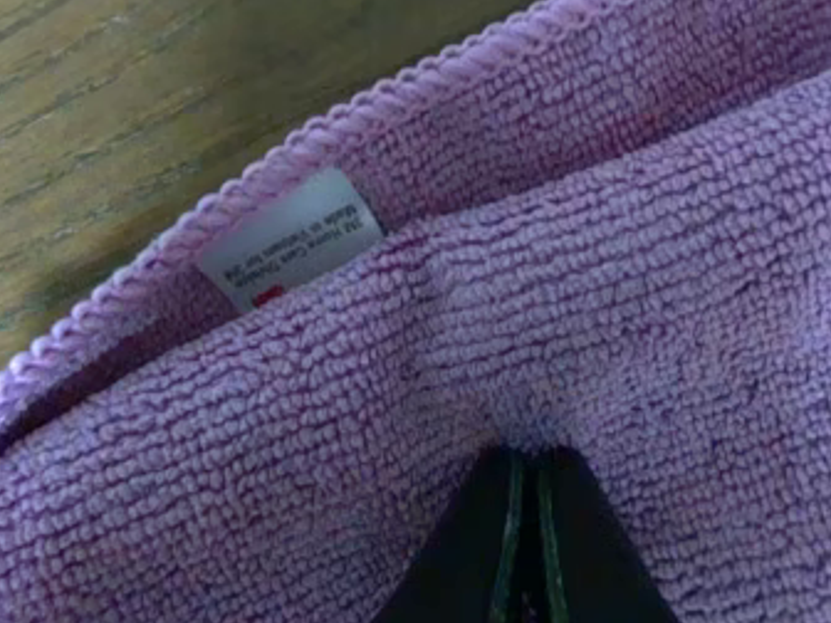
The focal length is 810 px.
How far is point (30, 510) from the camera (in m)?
0.08
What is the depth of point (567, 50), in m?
0.09
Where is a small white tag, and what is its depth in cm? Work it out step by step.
Location: (312, 228)
Endpoints: (221, 287), (361, 199)
Apparent span = sqrt((361 - 221)^2 + (287 - 199)^2) = 165 px
Physical span: about 1.9 cm
Depth = focal length * physical span / apparent span = 810 * 1.9 / 165 = 9.3 cm
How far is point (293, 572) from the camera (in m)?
0.09
